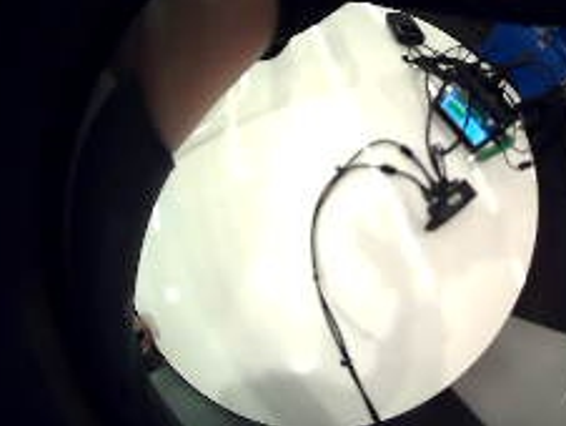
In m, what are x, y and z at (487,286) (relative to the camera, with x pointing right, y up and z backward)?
(0.324, -0.139, -0.206)

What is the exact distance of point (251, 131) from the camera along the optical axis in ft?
1.160

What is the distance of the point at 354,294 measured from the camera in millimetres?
268

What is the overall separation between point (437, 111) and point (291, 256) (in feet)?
1.158

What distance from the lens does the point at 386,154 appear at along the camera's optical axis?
286mm

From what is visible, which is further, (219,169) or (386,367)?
(219,169)

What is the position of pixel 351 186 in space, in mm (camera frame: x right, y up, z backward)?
(98, 38, -283)

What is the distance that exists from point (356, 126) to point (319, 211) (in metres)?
0.155

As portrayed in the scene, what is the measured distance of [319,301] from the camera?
0.288m

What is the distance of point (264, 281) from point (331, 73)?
378mm

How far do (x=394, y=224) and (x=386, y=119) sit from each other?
0.186m

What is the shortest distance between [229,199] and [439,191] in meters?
0.334

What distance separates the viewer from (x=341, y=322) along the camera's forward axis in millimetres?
274

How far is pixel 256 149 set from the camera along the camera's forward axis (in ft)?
1.132

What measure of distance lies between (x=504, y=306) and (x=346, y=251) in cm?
33.2

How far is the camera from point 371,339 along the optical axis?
26.0 centimetres

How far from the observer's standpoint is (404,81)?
293mm

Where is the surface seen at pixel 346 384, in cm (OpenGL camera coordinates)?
(6.6, -29.3, -26.6)

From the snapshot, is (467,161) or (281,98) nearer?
(467,161)

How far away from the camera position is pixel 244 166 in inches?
13.65
